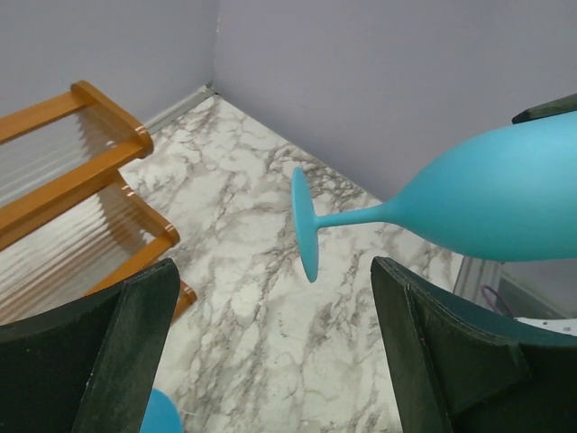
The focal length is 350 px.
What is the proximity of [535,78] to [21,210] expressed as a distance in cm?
69.7

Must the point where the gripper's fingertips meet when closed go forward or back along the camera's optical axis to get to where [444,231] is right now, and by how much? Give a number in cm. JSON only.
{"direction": "forward", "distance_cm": 4.9}

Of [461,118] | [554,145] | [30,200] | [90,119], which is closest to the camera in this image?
[554,145]

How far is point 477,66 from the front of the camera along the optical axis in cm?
58.4

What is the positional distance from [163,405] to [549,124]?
304 mm

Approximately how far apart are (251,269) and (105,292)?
534 millimetres

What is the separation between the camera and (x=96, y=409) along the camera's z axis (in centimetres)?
8.5

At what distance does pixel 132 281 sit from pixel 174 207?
57.4 cm

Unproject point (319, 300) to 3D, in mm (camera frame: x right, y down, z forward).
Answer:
(50, 143, 635)

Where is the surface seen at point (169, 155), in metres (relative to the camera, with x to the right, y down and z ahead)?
(-0.252, -0.135, 0.723)

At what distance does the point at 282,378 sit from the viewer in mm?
544

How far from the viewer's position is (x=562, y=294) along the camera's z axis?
0.768m

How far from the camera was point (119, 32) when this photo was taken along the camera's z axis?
0.578m

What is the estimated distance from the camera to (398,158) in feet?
2.543

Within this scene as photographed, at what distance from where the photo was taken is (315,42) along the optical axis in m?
0.703

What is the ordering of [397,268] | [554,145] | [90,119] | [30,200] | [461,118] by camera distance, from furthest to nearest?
[461,118], [90,119], [30,200], [554,145], [397,268]

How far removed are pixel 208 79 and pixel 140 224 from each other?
554mm

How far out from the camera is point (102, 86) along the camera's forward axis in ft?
2.003

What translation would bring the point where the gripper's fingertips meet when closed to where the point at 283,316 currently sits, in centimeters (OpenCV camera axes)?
(-0.7, 14.3, 45.1)

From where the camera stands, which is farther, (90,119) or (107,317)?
(90,119)

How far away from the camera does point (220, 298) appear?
58.7 centimetres

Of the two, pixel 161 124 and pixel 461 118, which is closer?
pixel 461 118

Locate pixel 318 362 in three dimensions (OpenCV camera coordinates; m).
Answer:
(0.044, 0.228, 0.572)

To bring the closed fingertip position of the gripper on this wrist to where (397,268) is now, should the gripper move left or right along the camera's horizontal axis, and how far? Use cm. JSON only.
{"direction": "right", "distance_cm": 4.5}

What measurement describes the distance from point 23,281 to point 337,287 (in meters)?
0.503

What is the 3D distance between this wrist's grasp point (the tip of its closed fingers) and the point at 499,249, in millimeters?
125

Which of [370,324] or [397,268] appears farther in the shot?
[370,324]
